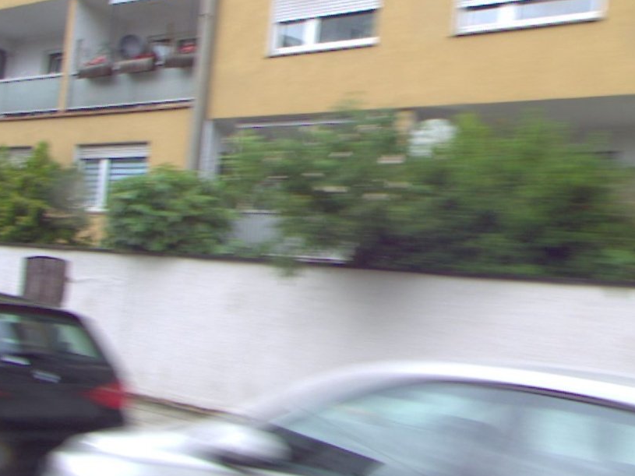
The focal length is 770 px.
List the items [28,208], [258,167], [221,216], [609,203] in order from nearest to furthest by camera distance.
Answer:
1. [609,203]
2. [258,167]
3. [221,216]
4. [28,208]

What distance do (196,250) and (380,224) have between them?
2.95m

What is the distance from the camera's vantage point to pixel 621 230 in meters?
7.22

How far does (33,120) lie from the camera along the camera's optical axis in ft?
62.6

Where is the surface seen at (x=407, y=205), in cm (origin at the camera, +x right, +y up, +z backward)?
(84, 29, -713)

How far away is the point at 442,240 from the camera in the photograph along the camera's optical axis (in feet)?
26.4

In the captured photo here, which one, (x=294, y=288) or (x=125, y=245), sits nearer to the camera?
(x=294, y=288)

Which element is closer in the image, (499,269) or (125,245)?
(499,269)

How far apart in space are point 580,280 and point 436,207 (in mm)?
1851

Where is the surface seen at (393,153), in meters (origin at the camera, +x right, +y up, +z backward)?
(0.73, 0.75, -7.24)

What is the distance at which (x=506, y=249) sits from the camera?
24.7ft

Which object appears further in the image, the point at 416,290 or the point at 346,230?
the point at 416,290

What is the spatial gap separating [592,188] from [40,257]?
336 inches

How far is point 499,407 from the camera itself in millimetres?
2388

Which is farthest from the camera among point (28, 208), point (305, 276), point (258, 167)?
point (28, 208)

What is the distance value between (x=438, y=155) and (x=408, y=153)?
1.70 metres

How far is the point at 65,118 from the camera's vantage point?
18.3 meters

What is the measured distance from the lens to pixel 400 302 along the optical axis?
8.22 meters

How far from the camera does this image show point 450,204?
26.9 feet

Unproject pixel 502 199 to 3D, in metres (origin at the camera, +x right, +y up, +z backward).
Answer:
(1.86, 0.38, -7.62)

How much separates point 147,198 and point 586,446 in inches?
331

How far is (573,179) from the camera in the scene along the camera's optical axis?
23.9 feet

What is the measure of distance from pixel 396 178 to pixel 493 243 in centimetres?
121
